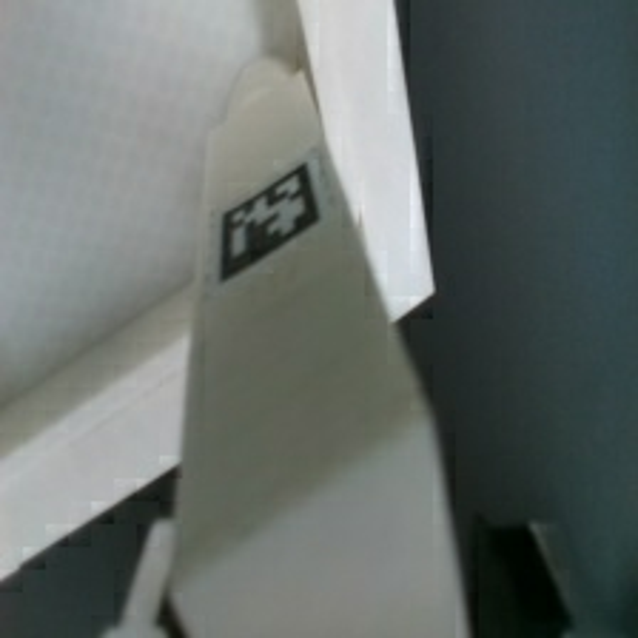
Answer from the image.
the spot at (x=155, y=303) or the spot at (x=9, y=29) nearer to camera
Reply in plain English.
The spot at (x=9, y=29), I think.
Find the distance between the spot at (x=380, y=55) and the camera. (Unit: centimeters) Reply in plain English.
Close to 14.1 centimetres.
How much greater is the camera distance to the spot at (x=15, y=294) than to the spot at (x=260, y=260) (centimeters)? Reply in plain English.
By about 8.1 centimetres.
